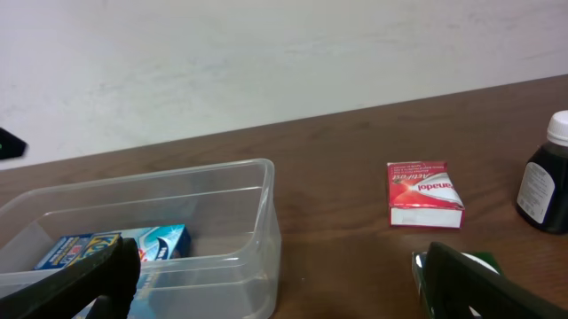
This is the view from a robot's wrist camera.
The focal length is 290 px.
I'm the arm. In my wrist camera, how far is the container near [217, 283] above or below where I'm pointing? Tell me briefly. Answer: Approximately 0.100 meters down.
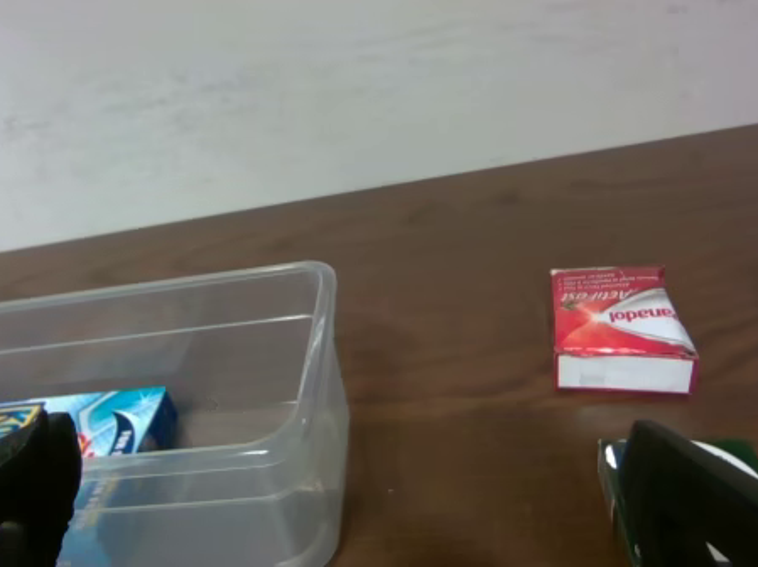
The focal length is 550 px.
I'm the arm. In my wrist camera, how far is the container near [228, 500] above or below where I'm pointing? Tell me briefly. Answer: Approximately 0.100 meters down.
